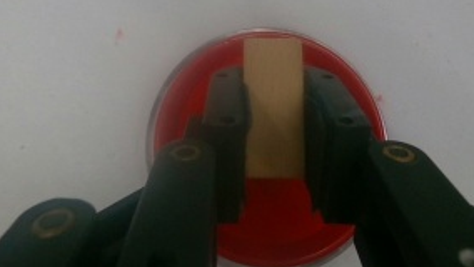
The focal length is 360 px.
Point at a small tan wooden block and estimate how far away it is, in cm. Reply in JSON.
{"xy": [272, 54], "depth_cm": 9.4}
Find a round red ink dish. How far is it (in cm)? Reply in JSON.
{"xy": [279, 241], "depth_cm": 10.9}
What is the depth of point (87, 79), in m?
0.128
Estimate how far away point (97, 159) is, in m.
0.123
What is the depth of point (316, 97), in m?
0.088
